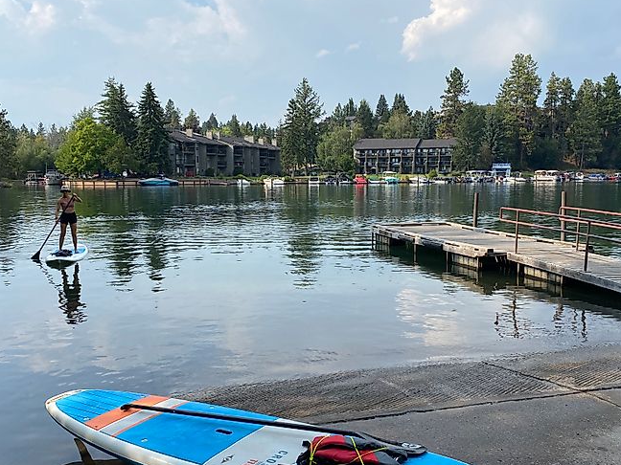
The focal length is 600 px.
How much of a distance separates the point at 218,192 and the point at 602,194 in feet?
154

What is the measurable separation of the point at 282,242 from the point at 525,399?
20.2 metres

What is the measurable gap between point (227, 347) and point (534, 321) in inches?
265

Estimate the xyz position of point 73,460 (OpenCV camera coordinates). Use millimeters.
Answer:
(-2667, 2573, 6708)

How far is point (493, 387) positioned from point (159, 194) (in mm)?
67590

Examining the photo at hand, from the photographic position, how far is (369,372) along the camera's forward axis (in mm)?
8347

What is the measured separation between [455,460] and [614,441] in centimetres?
187

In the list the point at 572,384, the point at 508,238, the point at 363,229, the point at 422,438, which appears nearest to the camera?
the point at 422,438

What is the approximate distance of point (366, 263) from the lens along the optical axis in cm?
2095

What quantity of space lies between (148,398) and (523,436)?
158 inches

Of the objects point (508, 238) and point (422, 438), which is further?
point (508, 238)

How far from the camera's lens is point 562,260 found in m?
17.1

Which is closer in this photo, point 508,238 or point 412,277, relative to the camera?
point 412,277

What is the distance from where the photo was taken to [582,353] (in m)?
8.95

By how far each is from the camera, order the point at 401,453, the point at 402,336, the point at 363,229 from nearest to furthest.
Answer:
1. the point at 401,453
2. the point at 402,336
3. the point at 363,229

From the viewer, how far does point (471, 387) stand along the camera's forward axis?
7314mm

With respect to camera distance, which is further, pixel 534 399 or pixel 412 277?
pixel 412 277

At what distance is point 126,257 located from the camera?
22.1m

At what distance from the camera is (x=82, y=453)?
6.84 meters

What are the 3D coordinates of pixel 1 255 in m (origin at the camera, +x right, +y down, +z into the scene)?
(-11.34, 0.87, 22.20)

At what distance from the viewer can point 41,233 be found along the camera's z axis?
29.6 meters

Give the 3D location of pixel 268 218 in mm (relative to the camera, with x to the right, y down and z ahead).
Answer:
(-2747, -909, 39597)

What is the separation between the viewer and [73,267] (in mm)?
19737
